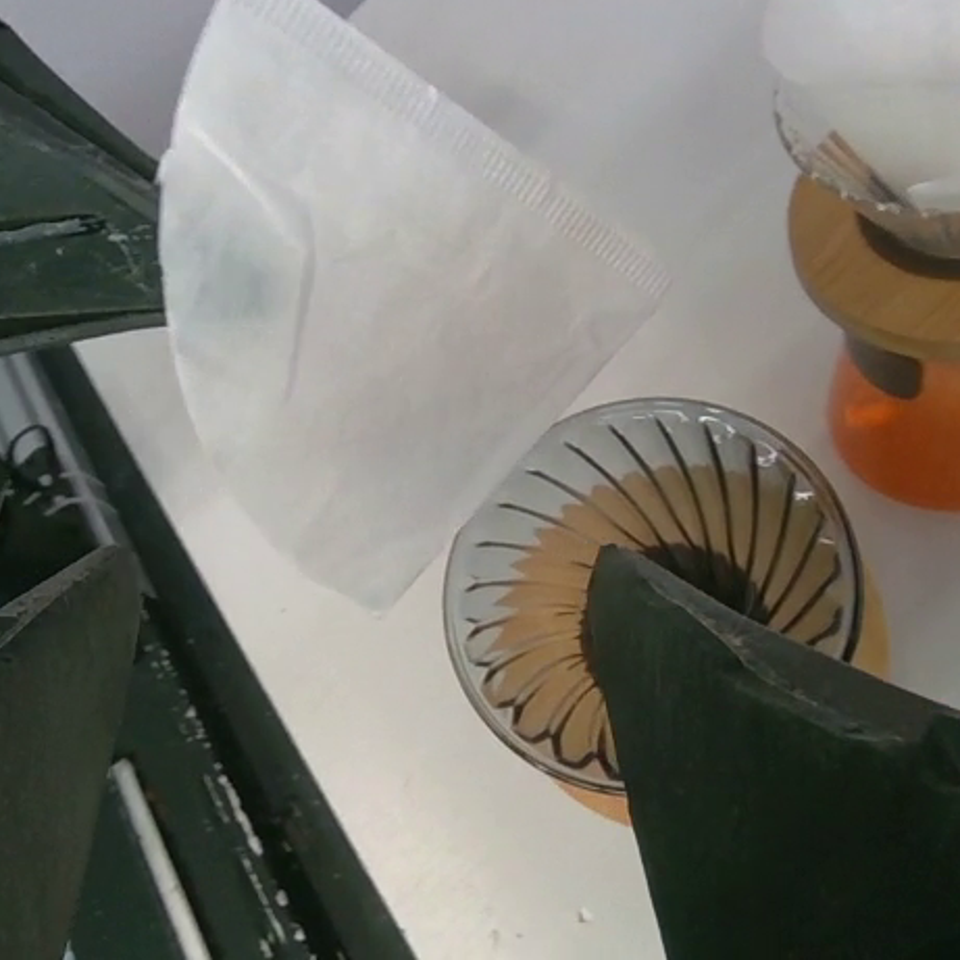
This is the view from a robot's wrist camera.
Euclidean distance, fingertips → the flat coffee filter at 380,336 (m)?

0.059 metres from the fingertips.

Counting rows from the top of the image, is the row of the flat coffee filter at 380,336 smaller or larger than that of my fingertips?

The row number is smaller for the flat coffee filter at 380,336.

